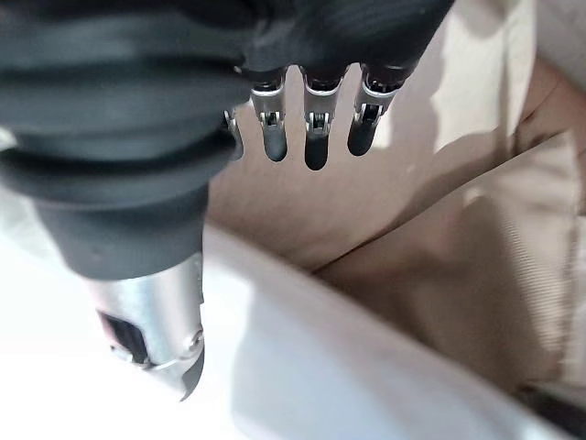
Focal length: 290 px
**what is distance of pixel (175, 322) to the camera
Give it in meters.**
0.074 meters

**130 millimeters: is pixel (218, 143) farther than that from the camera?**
Nope

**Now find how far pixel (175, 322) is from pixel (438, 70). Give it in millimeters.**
382 millimeters

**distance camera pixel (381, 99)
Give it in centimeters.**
13.3 centimeters

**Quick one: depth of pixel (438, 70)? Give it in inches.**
12.8 inches

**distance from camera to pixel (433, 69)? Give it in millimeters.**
322 millimeters

